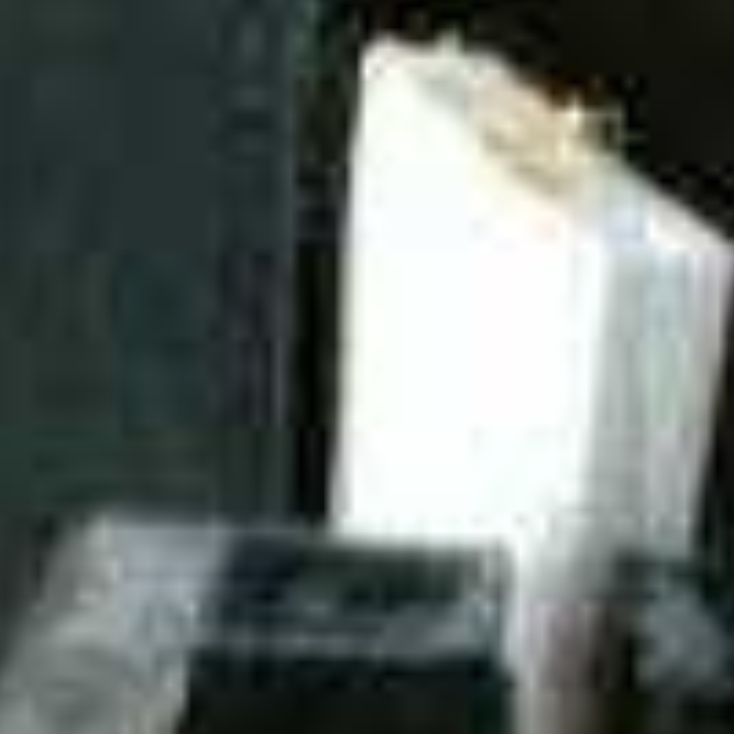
depth from camera for the surface at (93, 16)
I need it in centimetres. Roughly is fine. Spell it out. Twelve centimetres.
Of the two, the surface at (136, 356) and the surface at (399, 27), which is closest to the camera? The surface at (399, 27).
The surface at (49, 180) is less than 20 centimetres from camera, true? Answer yes or no. Yes.
I'd like to know the distance between the surface at (345, 38) and the surface at (16, 202). I need it in centimetres. Roughly is fine. Spell it out. Seven centimetres.
From where this photo was taken, how far away is the surface at (640, 115) in centimetres? Roughly is fine. Spell it out. Nine centimetres.
What depth would a depth sensor at the camera report for the surface at (345, 38) in centimetres? Roughly is fine. Spell it out. Nine centimetres.
